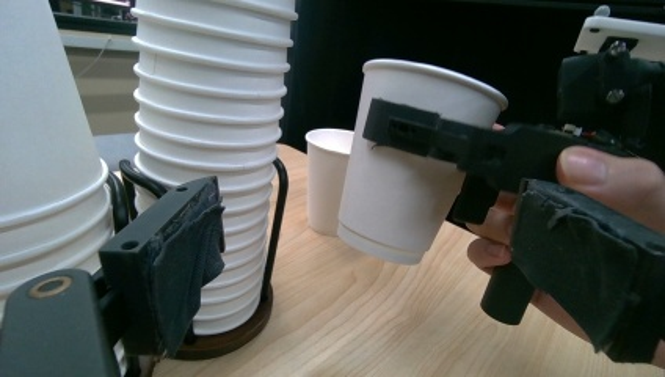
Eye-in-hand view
**Answer this for the image: the spot at pixel <221, 79> closer to the camera than the spot at pixel <352, 154>?
A) No B) Yes**
B

**How far away from the viewer does the spot at pixel <234, 277> sit?
A) 23.1 centimetres B) 49.1 centimetres C) 10.9 centimetres**
A

**Looking at this photo, what's the depth of the spot at pixel <65, 263>?
A) 24.3 centimetres B) 8.7 centimetres C) 5.2 centimetres D) 14.5 centimetres**
D

**What depth does the camera see the spot at pixel <460, 266> at?
A) 20.1 centimetres B) 38.9 centimetres**
B

**If I'm looking through this camera, how far away is the spot at pixel <331, 29>?
A) 130.8 centimetres B) 260.7 centimetres**
A

**Is the spot at pixel <477, 283> more than 17 centimetres from where the picture was taken?
A) No B) Yes**
B

**How far are the spot at pixel <234, 277> and the spot at pixel <65, 263> from each other?
A) 3.1 centimetres B) 1.7 centimetres C) 5.7 centimetres D) 10.3 centimetres**
D

